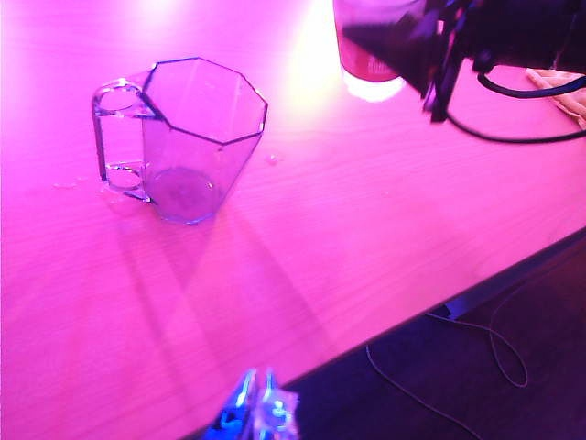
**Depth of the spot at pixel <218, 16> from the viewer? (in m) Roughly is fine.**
Maybe 0.53 m.

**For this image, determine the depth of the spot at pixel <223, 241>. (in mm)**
338 mm or so.

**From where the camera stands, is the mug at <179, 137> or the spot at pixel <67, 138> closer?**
I'd say the mug at <179, 137>.

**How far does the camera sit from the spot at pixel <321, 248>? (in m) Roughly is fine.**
The depth is 0.37 m.

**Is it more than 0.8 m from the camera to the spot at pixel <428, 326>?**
Yes

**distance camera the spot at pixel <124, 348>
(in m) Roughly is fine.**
The depth is 0.26 m.

